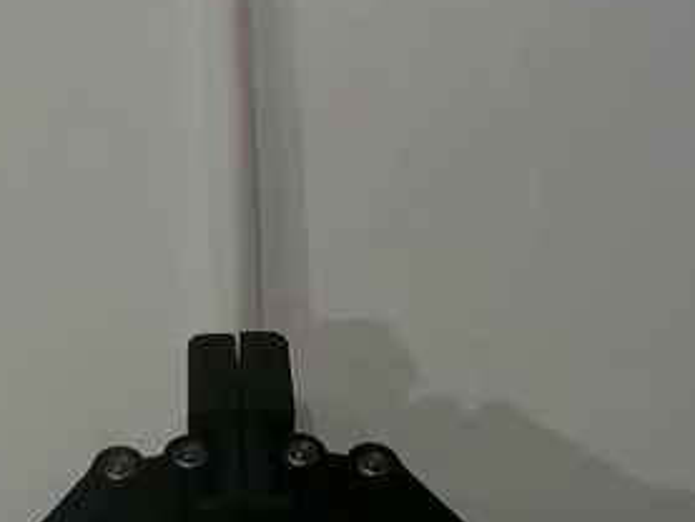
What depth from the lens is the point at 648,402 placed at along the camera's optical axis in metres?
0.206

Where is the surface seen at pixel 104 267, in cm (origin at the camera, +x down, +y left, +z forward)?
(0.2, 5.0, 20.2)

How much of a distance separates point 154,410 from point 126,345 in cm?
1.5

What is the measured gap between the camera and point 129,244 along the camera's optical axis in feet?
0.679

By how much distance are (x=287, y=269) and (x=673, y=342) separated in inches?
3.11

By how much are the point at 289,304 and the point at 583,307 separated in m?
0.061

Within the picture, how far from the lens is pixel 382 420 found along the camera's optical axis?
0.192 m

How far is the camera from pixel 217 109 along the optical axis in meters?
0.235

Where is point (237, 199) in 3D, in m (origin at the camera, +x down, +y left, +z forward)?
(-0.013, 0.024, 0.216)

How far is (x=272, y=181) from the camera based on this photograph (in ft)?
0.739

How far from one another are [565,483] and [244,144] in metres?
0.097

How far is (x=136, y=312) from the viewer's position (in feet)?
0.646

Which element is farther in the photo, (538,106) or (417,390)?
(538,106)

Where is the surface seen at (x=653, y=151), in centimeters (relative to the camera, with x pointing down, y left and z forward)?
(-2.7, -7.3, 25.2)

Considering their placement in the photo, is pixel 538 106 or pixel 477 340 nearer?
pixel 477 340

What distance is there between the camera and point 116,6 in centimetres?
25.4

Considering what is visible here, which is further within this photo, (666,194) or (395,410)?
(666,194)

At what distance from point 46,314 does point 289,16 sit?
0.113 metres

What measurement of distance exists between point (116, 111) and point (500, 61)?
0.334 ft

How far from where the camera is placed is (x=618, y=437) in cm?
20.0

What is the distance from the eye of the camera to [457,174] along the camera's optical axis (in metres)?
0.237
